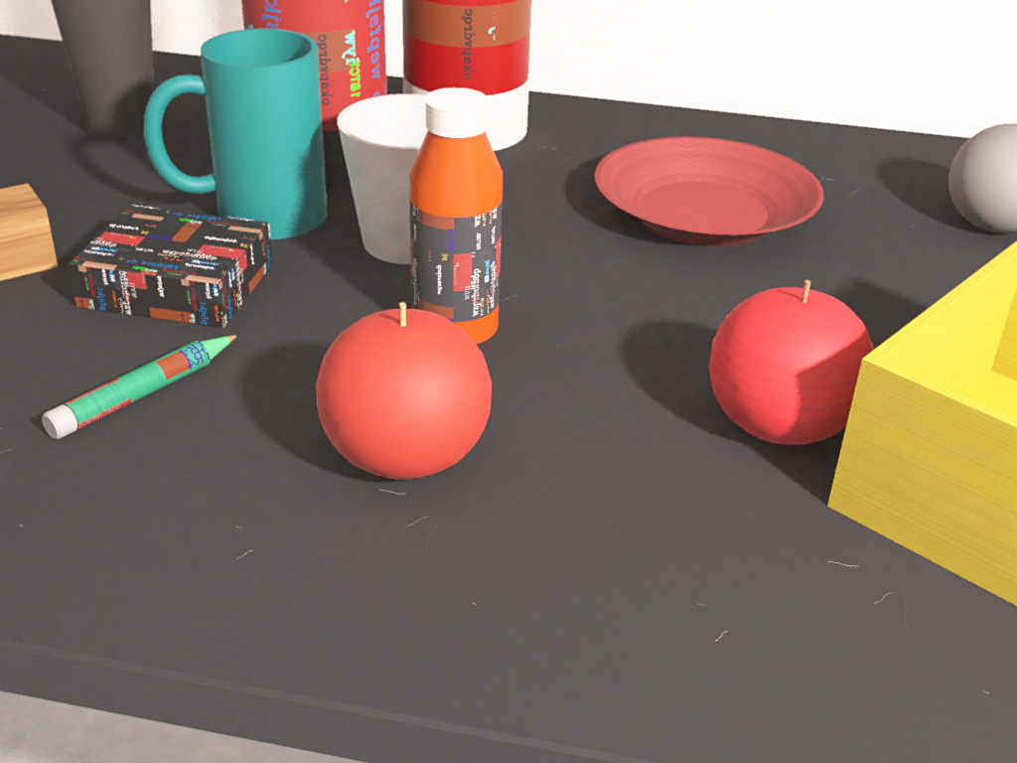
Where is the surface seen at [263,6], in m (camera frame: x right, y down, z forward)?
(-0.145, -0.223, 0.718)

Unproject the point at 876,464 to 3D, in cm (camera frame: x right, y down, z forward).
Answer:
(15.4, 3.5, 50.5)

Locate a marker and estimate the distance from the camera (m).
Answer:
[131,386], 0.571 m

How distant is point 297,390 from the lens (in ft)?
1.941

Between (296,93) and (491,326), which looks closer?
(491,326)

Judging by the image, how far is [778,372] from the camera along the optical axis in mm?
527

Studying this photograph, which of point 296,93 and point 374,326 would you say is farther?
point 296,93

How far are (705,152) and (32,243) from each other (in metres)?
0.425

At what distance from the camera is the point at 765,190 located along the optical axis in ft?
2.559

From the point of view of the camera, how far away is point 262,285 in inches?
26.57

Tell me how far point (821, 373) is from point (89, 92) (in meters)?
0.538

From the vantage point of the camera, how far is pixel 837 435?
1.889ft

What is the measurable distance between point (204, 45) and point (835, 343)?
0.394 meters

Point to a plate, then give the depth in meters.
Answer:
(708, 189), 0.788 meters

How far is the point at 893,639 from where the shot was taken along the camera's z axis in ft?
1.533

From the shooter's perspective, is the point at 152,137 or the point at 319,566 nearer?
the point at 319,566

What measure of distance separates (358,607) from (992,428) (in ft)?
0.830

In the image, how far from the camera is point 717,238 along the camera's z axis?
71.5 cm

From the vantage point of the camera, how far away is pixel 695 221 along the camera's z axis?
2.459ft
